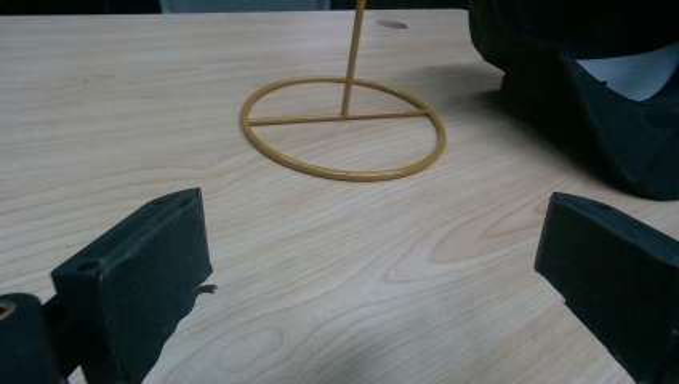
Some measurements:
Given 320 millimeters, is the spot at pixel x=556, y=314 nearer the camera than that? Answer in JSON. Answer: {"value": true}
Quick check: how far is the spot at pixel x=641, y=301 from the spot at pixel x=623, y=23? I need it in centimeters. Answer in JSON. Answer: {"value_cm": 35.7}
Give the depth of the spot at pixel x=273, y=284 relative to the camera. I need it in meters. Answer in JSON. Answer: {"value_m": 0.155}
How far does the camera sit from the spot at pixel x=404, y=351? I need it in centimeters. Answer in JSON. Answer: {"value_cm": 13.8}
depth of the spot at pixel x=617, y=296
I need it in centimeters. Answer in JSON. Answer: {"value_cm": 7.0}
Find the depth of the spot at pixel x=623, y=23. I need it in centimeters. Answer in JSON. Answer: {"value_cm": 30.8}
